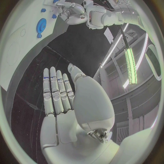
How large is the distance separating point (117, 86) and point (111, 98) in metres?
0.665

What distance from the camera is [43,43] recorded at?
21.7 centimetres

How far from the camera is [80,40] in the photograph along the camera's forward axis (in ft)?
2.562

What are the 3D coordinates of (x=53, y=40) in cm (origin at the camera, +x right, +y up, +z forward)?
(-50.6, 63.0, 65.4)

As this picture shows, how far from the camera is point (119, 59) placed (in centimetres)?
206.2

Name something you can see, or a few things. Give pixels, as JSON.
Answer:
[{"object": "disc", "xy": [41, 25]}]

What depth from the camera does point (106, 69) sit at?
8.441 feet

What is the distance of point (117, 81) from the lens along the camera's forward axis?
7.004ft

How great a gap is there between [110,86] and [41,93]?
2.986m

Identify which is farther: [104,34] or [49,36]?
[104,34]

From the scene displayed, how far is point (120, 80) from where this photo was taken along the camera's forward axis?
6.564 ft

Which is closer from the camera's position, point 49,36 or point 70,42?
point 49,36

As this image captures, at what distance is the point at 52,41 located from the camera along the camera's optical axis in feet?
2.132

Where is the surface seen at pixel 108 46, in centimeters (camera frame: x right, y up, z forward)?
(75.1, 74.7, 94.8)

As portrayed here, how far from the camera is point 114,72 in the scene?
2.328 m

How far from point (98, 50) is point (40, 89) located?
1303 mm

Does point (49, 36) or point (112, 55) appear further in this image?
point (112, 55)

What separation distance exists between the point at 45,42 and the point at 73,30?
2.353ft
